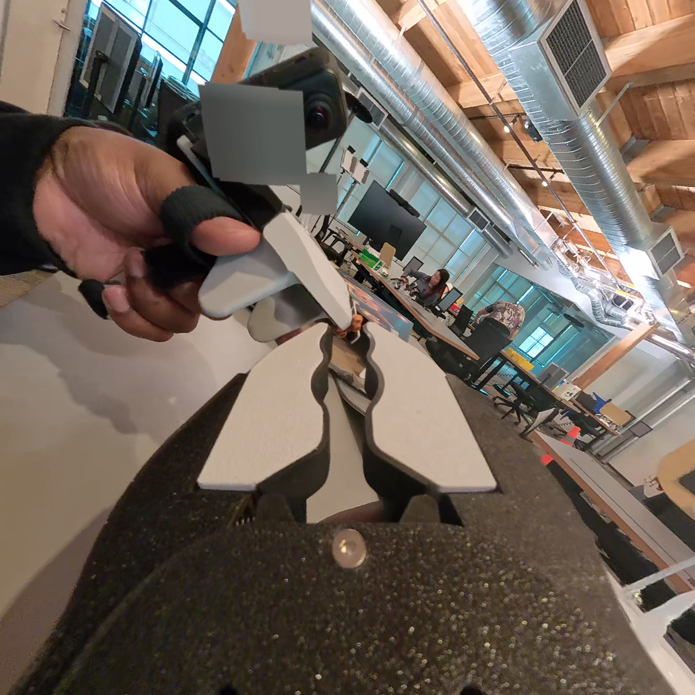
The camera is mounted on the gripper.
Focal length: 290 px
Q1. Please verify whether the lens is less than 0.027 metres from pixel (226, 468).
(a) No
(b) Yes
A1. a

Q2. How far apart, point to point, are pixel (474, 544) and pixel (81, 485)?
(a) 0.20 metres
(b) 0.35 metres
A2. a

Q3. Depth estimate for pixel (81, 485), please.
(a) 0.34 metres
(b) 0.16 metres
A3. b

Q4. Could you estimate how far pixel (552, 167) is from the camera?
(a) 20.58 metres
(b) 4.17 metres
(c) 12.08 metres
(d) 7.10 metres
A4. b

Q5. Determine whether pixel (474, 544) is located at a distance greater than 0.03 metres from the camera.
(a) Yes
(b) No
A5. a

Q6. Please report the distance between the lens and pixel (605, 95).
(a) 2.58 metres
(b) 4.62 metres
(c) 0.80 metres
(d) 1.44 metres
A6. a

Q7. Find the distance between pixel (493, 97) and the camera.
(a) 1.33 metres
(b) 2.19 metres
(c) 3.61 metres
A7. c

